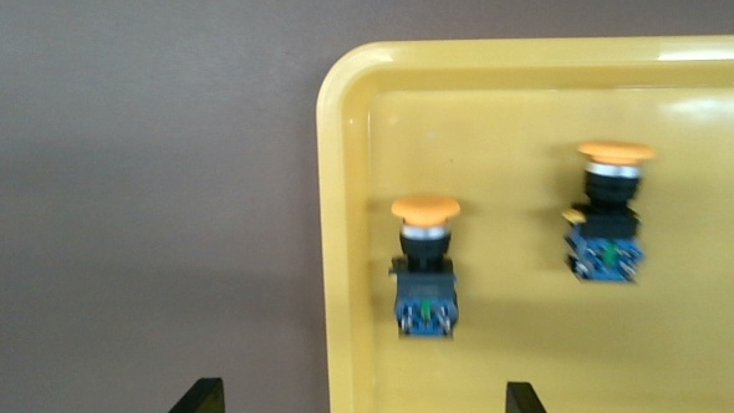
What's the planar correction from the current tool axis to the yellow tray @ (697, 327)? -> 0.199 meters to the right; 0.026 meters down
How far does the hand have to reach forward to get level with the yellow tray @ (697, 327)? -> 0.133 meters
